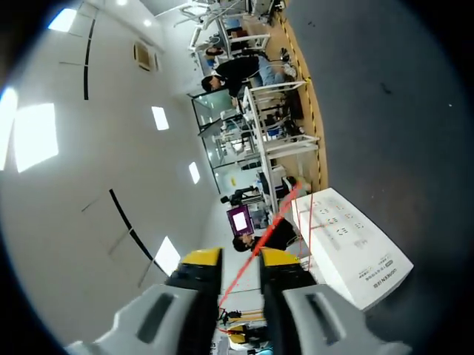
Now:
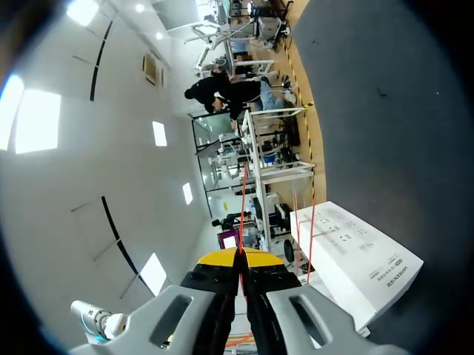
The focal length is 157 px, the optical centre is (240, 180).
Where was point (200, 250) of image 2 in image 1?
[210, 229]
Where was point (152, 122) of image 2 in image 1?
[151, 108]
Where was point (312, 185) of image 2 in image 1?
[318, 158]
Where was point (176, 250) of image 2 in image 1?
[188, 230]
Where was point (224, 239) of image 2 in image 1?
[234, 216]
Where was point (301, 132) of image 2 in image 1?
[304, 106]
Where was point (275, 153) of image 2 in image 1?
[279, 126]
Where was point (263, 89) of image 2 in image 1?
[261, 64]
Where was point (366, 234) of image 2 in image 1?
[363, 229]
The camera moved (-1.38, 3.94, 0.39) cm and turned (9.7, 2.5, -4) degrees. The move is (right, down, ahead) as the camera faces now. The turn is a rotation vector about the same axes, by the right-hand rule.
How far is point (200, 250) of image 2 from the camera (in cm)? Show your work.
In image 1: (210, 229)
Lens distortion: too large to triangulate
Depth ≈ 413.6 cm
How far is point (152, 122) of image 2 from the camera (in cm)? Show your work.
In image 1: (151, 108)
Lens distortion: too large to triangulate
Depth ≈ 285.9 cm
